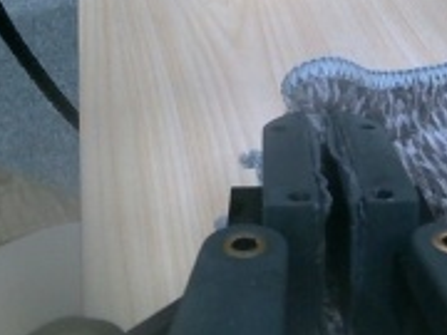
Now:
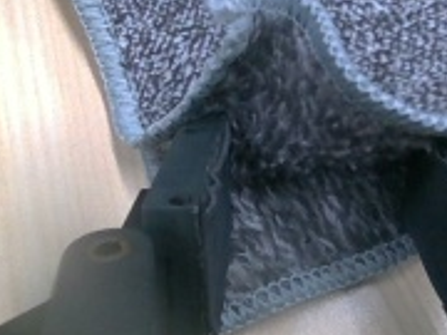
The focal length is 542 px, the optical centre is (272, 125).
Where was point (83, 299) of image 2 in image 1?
on the gripper
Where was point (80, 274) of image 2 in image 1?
on the gripper
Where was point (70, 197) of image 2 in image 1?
out of view
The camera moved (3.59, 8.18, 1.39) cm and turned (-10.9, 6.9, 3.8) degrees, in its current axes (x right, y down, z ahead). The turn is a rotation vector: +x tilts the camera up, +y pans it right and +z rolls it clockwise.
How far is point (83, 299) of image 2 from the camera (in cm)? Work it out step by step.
Same point in image 1: it moves with the camera, so can't triangulate
Estimated depth: about 5.9 cm
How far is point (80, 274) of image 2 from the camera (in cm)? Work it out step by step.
Same point in image 1: it moves with the camera, so can't triangulate
Estimated depth: about 6.3 cm
